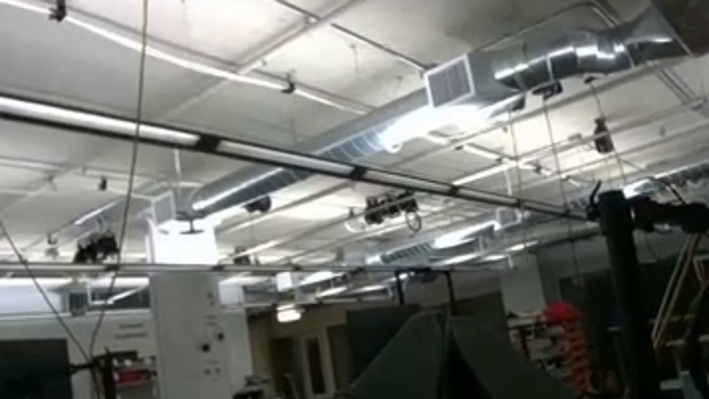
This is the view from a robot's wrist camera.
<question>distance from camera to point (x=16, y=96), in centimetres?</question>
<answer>303 centimetres.</answer>
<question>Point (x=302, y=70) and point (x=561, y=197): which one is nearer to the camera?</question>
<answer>Point (x=302, y=70).</answer>
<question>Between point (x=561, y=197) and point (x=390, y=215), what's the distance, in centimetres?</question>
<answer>130 centimetres.</answer>
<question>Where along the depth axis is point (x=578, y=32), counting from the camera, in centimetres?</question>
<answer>343 centimetres.</answer>
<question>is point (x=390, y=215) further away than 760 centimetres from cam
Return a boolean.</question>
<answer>False</answer>
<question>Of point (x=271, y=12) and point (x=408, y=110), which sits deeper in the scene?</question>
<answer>Point (x=408, y=110).</answer>
